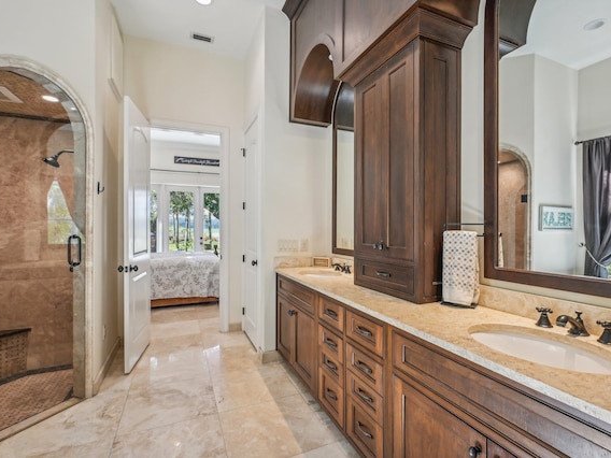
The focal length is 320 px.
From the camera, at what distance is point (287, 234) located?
10.0 feet

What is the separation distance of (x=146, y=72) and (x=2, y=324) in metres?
2.78

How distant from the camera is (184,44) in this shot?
3.70m

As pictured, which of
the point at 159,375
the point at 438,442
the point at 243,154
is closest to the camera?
the point at 438,442

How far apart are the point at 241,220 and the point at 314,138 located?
52.7 inches

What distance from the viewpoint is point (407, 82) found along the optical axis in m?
1.65

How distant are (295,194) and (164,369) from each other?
1.95 metres

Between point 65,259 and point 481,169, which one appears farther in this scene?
point 65,259

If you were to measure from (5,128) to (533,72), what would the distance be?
13.0ft

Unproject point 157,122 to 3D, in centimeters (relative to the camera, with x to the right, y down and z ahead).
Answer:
(-162, -118, 365)

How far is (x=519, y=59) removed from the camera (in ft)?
4.80

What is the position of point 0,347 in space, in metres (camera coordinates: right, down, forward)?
(-2.53, 0.99, 2.82)

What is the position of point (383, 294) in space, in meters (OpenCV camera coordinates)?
(0.45, 0.37, 1.85)

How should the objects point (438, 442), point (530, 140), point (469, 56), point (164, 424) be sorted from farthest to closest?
point (164, 424), point (469, 56), point (530, 140), point (438, 442)

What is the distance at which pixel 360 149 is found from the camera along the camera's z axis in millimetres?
2064

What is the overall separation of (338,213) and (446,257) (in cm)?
158

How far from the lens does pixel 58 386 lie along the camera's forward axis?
2.66 metres

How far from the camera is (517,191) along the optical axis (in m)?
1.45

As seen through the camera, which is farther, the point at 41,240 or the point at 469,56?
the point at 41,240

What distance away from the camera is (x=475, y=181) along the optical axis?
5.37ft

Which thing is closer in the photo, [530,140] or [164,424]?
[530,140]

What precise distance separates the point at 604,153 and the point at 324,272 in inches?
80.2

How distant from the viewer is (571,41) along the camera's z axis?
4.13 feet
